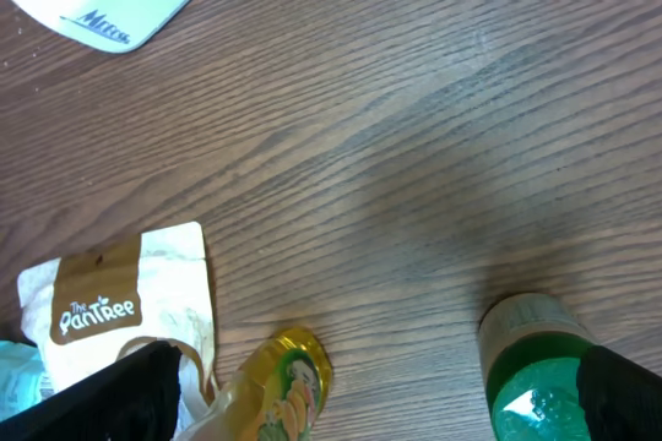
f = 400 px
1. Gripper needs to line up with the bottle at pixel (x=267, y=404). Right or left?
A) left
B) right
A
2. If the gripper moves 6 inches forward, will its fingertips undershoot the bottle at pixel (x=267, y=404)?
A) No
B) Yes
A
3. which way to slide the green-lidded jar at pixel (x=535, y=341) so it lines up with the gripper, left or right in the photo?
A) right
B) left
B
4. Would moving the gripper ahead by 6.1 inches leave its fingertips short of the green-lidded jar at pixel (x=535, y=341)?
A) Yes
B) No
B
